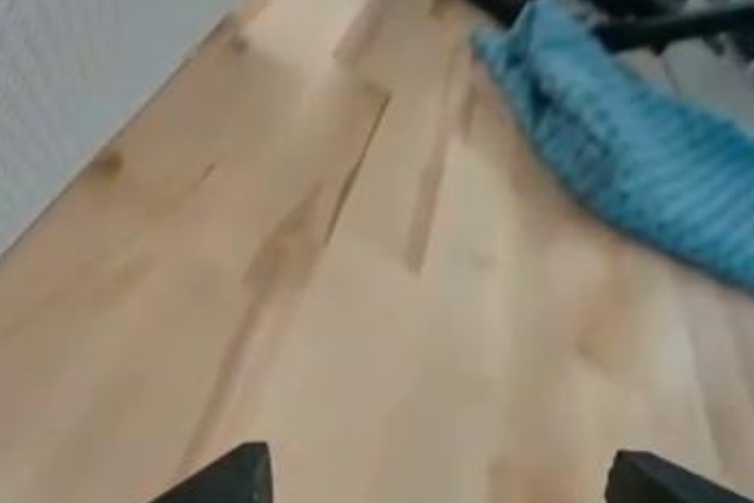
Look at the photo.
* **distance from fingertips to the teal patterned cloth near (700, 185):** 41.3 cm
